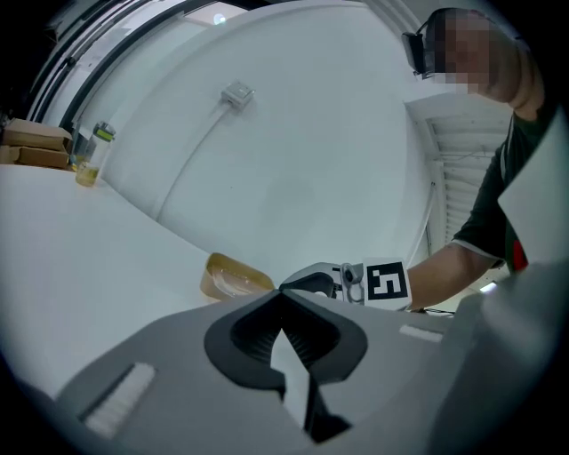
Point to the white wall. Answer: (311, 132)
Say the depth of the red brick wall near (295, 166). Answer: This image doesn't seem to have a red brick wall in it.
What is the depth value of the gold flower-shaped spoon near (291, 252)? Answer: I don't see the gold flower-shaped spoon anywhere in the frame.
